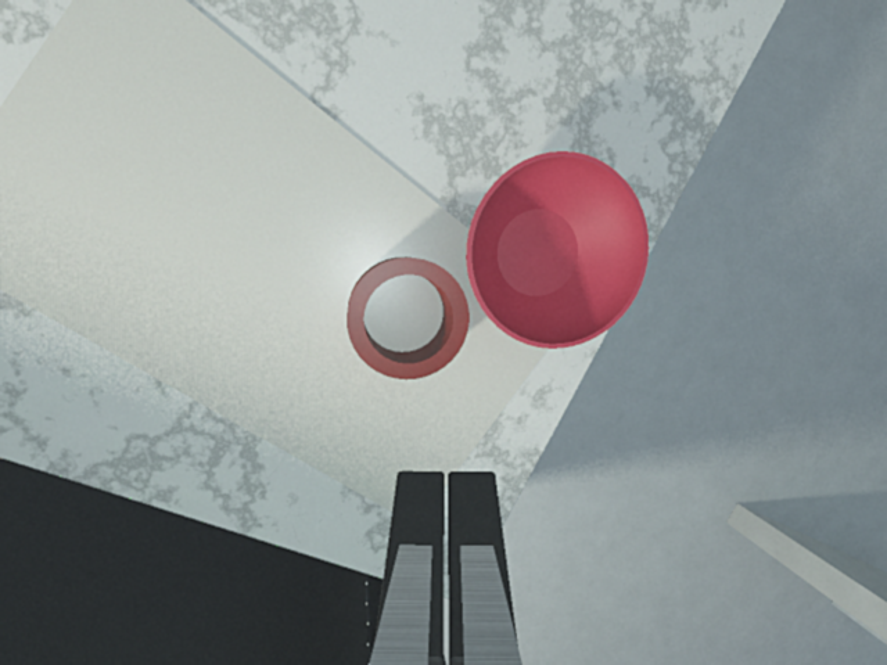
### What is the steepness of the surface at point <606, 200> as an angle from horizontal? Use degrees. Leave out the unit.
56

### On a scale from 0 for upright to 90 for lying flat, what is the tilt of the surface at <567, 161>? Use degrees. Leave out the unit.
22

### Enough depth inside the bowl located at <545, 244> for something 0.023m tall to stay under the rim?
yes

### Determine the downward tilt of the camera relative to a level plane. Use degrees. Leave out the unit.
75

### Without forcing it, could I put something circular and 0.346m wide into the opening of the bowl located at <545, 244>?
no

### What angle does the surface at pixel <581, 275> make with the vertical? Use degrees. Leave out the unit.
52

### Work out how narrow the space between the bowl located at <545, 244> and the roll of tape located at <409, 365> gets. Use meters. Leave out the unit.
0.007

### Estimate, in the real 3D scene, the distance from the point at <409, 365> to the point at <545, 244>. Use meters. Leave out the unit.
0.175

